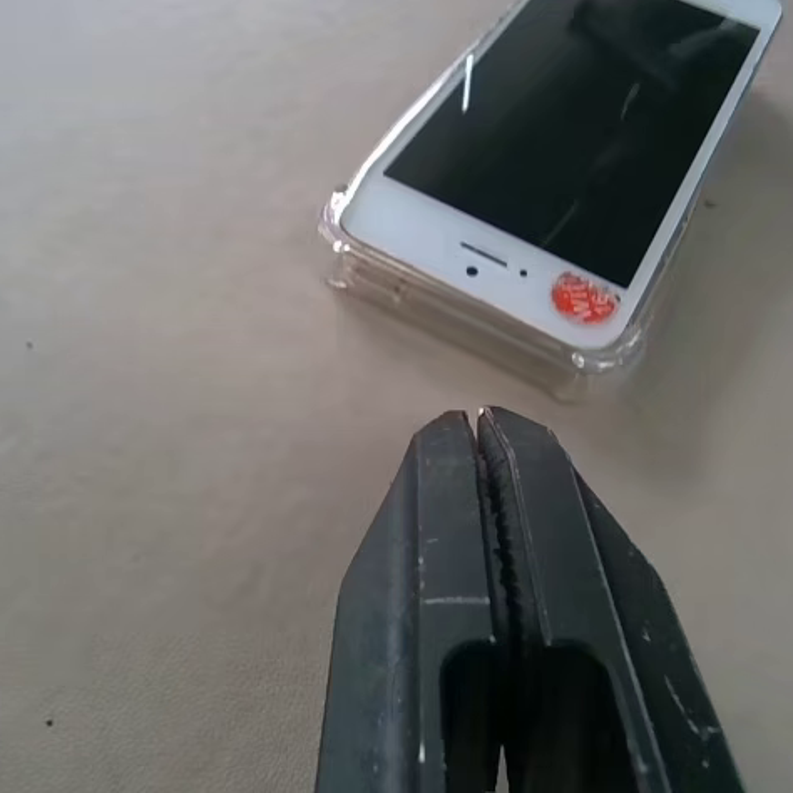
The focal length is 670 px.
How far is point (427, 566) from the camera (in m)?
0.062
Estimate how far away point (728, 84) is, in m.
0.142
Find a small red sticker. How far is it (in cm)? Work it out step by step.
Location: (583, 300)
Edges: (554, 286), (611, 315)
Apparent size = sqrt((611 - 554)**2 + (315 - 286)**2) = 64 px
True size ~ 1.1 cm
Depth = focal length * true size / apparent size = 670 * 1.1 / 64 = 11.5 cm
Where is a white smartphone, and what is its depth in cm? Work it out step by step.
Location: (537, 181)
Edges: (456, 65), (699, 186)
Apparent size = sqrt((699 - 456)**2 + (186 - 65)**2) = 271 px
True size ~ 5.6 cm
Depth = focal length * true size / apparent size = 670 * 5.6 / 271 = 13.8 cm
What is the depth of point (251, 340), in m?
0.117
